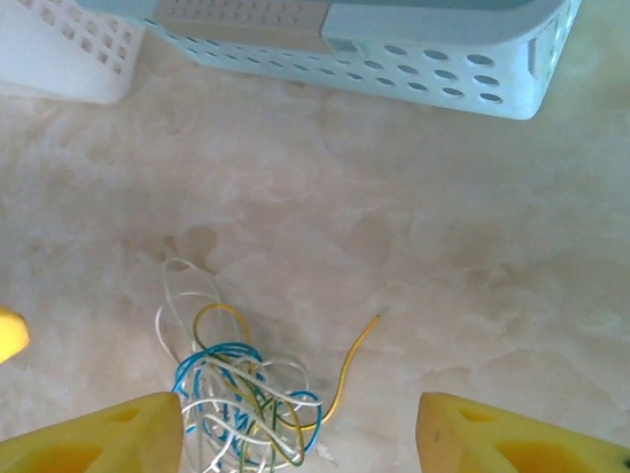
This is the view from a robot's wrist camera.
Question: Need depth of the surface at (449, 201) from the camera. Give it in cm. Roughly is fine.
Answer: 20 cm.

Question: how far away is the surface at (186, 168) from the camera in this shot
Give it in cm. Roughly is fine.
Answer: That's 27 cm.

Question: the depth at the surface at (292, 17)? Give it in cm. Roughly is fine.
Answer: 14 cm from the camera.

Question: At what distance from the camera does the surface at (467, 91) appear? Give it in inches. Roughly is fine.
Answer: 7 in or so.

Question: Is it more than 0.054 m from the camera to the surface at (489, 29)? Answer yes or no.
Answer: yes

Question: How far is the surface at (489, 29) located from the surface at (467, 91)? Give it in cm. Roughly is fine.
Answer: Around 6 cm, point to point.

